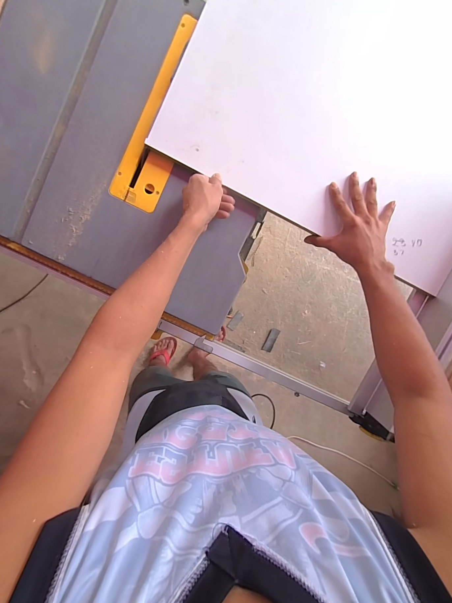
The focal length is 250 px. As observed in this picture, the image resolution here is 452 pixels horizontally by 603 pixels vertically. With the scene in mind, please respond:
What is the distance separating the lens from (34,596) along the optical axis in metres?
0.150

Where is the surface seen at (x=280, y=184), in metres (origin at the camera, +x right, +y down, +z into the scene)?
(0.107, -0.228, 0.493)

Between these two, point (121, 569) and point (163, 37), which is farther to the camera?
point (163, 37)

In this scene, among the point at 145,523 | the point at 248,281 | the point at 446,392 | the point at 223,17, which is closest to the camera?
the point at 145,523

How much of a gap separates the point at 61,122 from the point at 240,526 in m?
0.670

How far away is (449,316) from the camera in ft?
1.600

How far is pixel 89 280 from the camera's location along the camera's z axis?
0.533 m

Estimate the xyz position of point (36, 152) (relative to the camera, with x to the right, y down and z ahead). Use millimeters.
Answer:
(-371, -292, 495)

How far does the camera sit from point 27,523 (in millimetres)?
179

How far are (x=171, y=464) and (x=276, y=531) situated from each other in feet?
0.418

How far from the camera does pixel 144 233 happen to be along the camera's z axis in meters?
0.517

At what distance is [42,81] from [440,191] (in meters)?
0.792

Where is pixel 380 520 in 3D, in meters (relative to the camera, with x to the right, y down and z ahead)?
(0.130, 0.185, 0.213)

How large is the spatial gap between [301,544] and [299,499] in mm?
38

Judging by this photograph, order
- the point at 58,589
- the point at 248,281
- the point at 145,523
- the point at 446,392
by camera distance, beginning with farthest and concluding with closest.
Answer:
the point at 248,281 > the point at 446,392 > the point at 145,523 > the point at 58,589

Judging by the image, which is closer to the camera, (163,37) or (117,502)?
(117,502)

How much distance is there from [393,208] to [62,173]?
65.3 centimetres

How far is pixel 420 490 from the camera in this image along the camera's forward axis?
23.4cm

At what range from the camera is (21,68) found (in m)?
0.470

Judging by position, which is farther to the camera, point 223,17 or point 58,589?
point 223,17

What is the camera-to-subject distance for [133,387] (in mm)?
797

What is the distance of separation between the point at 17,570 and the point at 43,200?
1.816 ft

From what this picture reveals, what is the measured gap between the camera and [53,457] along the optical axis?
213 millimetres
